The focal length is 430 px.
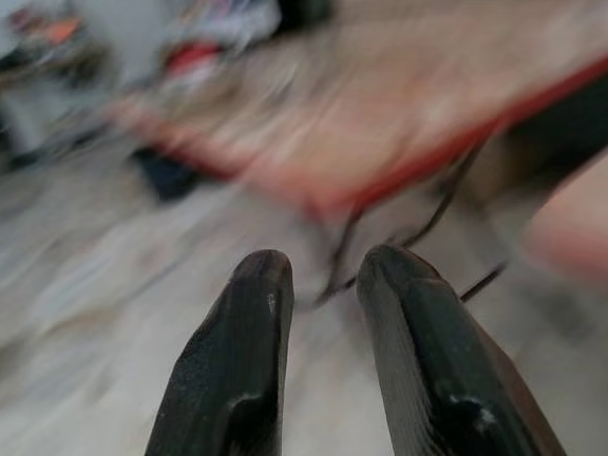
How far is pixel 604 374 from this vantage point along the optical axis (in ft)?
2.709

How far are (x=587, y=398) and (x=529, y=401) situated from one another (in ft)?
3.078

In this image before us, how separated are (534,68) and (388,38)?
0.398m

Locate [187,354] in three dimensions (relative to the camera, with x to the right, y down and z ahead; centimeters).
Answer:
(-1.8, 2.0, 6.7)

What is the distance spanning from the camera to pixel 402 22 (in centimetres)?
82.5

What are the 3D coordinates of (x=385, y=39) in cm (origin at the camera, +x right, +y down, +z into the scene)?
(14.7, -33.8, 77.7)

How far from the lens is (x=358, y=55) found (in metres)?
0.730

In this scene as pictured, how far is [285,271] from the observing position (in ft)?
0.295

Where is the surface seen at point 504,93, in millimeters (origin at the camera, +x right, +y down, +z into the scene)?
(192, -129, 416)

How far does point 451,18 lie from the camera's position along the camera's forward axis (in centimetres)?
81.7

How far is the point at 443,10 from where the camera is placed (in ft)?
2.730

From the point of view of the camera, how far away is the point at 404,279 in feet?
0.255

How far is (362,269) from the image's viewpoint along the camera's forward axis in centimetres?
10.2

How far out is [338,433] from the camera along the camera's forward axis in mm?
825
